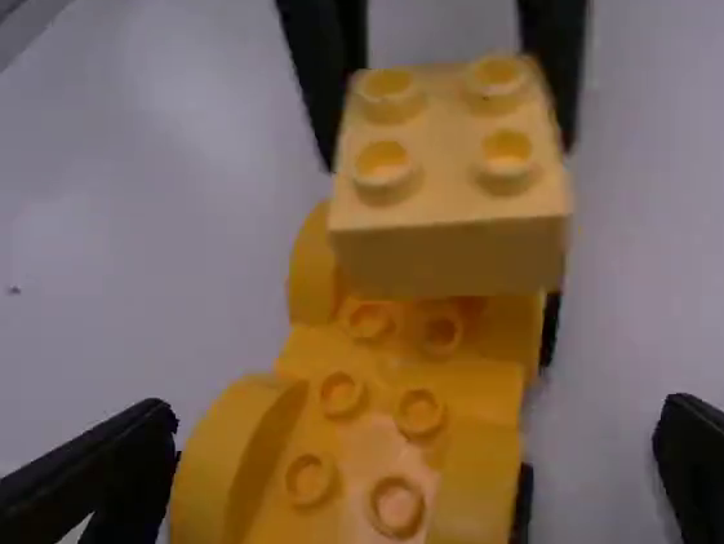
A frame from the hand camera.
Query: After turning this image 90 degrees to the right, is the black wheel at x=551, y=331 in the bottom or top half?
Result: Bottom.
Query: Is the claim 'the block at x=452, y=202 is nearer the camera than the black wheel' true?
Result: Yes.
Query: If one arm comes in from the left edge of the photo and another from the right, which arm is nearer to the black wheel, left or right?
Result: Right.
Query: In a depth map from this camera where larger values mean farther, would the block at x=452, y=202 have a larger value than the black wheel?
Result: No.
